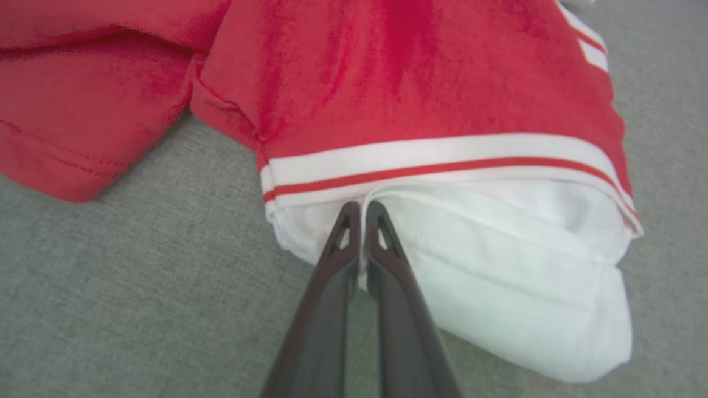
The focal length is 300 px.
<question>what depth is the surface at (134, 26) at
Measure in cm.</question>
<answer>It's roughly 9.0 centimetres from the lens.</answer>
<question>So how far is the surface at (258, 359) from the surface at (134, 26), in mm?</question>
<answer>My estimate is 115 millimetres.</answer>
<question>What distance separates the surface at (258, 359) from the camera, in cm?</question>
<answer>Around 10.5 centimetres.</answer>
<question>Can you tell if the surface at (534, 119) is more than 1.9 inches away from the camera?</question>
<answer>Yes.</answer>
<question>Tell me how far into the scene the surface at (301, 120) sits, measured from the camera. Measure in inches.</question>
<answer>Approximately 4.2 inches.</answer>
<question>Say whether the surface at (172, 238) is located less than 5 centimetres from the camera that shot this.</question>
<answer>No.</answer>
